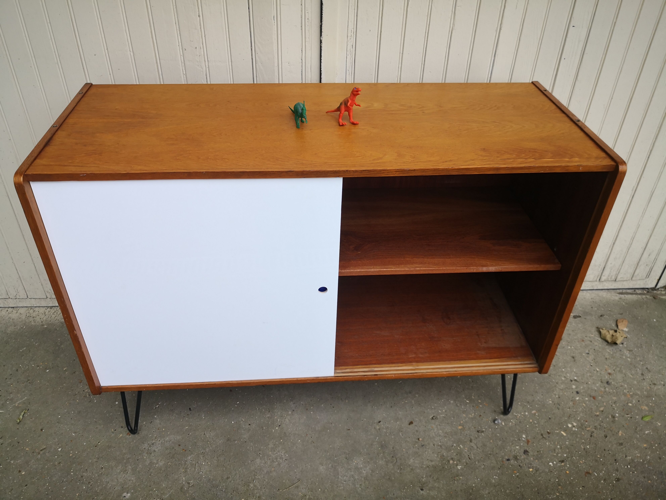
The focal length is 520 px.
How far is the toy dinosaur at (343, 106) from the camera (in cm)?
112.9
